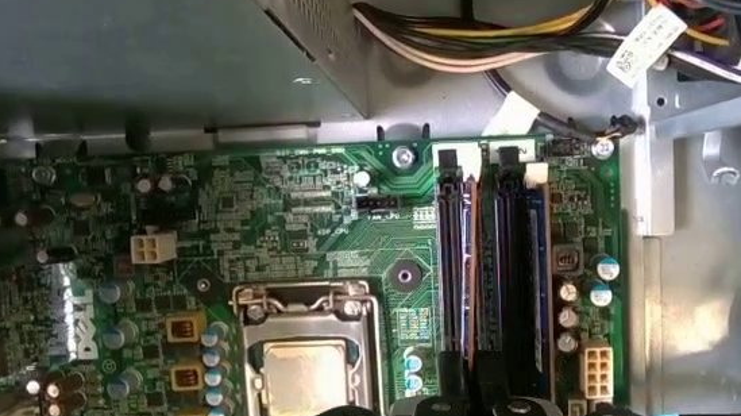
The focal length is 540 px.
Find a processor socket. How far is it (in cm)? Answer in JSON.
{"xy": [309, 334], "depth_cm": 19.4}
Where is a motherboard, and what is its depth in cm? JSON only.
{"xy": [195, 301], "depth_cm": 19.8}
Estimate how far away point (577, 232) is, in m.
0.195
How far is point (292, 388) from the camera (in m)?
0.196
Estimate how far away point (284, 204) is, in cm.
19.6
